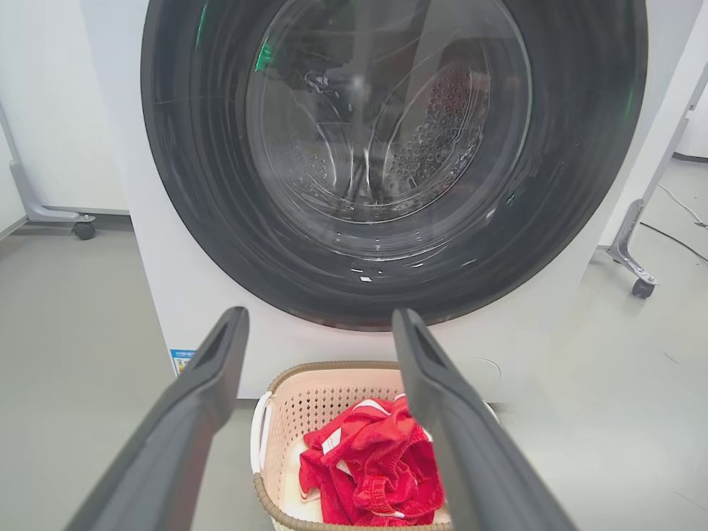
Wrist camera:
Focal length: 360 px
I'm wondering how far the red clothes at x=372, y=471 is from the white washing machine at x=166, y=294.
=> 34.1 cm
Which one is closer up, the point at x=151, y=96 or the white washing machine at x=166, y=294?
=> the point at x=151, y=96
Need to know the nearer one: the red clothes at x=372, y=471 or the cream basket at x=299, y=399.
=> the red clothes
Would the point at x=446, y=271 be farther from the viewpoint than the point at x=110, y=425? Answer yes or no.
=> no
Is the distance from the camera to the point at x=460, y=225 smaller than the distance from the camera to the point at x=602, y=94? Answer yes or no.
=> no
